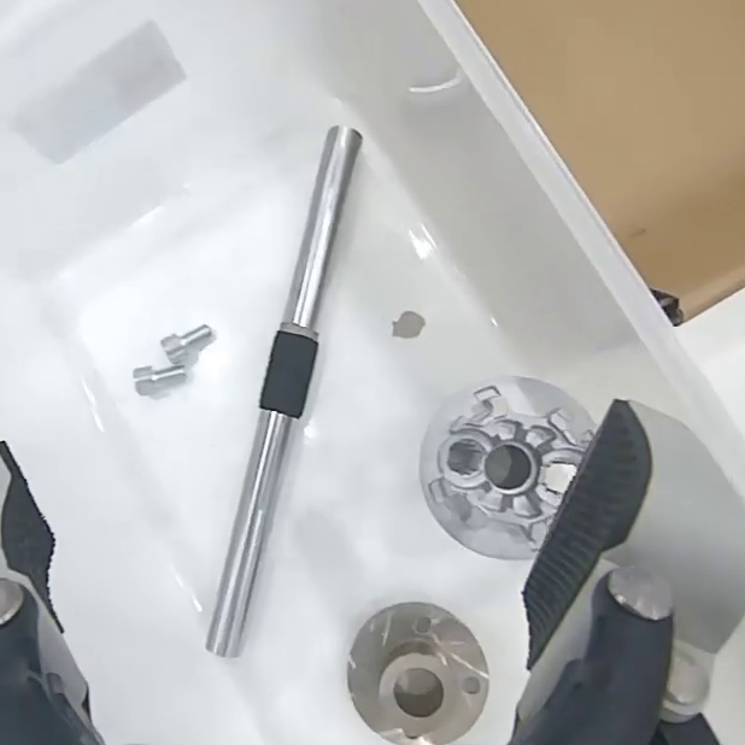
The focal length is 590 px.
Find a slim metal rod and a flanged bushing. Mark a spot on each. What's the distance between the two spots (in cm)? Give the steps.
Slim metal rod: at (287, 389), depth ≈ 23.7 cm
Flanged bushing: at (416, 679), depth ≈ 22.3 cm
Offset across the image ≈ 12.0 cm
Depth offset = 23.7 - 22.3 = 1.4 cm
Straight-line distance = √(offset across the image² + depth offset²) = √(12.0² + 1.4²) = 12.1 cm
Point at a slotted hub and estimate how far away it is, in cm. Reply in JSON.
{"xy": [493, 471], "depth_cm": 23.7}
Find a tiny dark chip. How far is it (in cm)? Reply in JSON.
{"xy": [406, 326], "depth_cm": 24.9}
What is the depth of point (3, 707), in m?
0.069
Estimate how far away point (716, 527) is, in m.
0.082
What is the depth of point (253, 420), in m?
0.254
